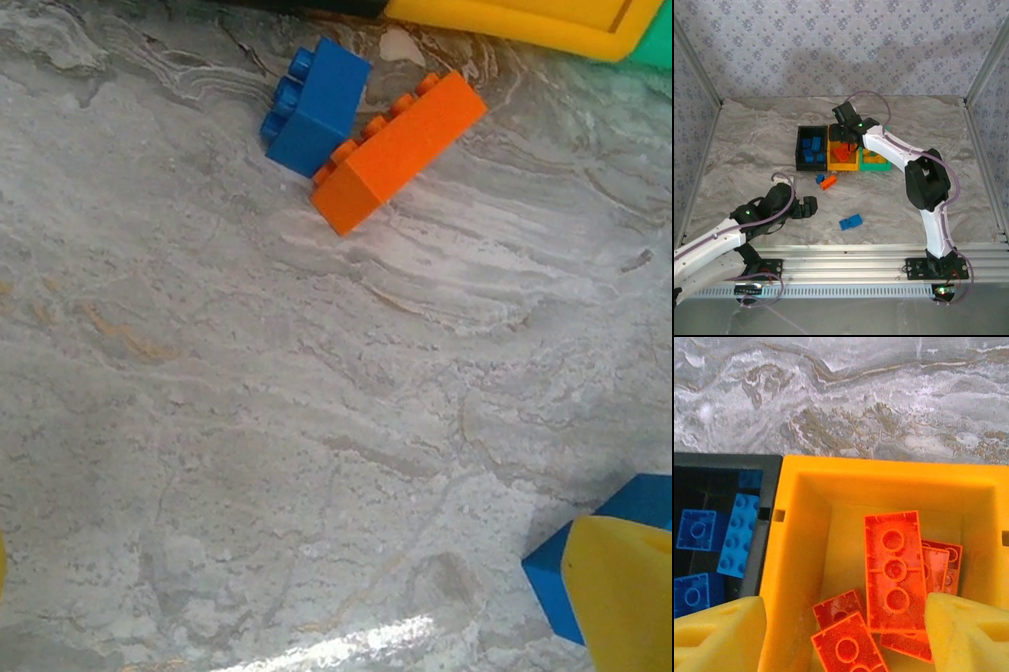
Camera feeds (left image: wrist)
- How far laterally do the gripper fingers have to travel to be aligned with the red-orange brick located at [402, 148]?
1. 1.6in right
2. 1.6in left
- 1
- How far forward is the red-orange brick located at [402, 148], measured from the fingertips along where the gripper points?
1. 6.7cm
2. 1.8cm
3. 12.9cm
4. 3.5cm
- 3
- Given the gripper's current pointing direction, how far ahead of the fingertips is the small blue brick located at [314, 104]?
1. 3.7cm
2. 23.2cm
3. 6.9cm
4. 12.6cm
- 4
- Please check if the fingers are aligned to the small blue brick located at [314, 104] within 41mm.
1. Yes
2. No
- 2
